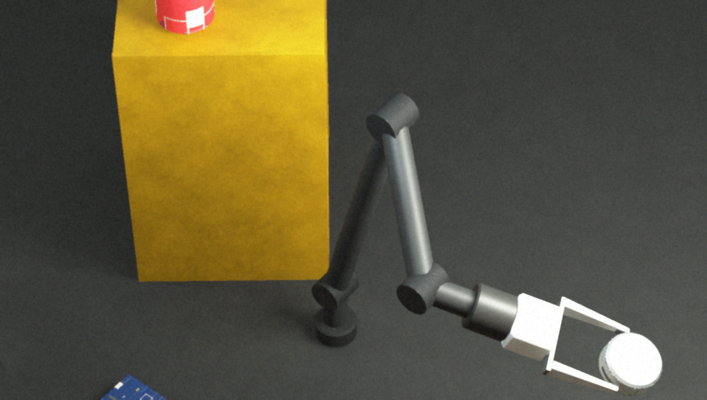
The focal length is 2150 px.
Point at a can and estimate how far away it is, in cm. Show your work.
Location: (630, 363)
Opposite edges: (609, 342), (651, 385)
Size in pixels = √((651 - 609)² + (385 - 342)²) = 60 px
Real size ≈ 8.3 cm
Depth = focal length · real size / size in pixels = 2150 · 8.3 / 60 = 297.4 cm
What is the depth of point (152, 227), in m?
3.449
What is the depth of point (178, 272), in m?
3.530
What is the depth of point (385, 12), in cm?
399.1
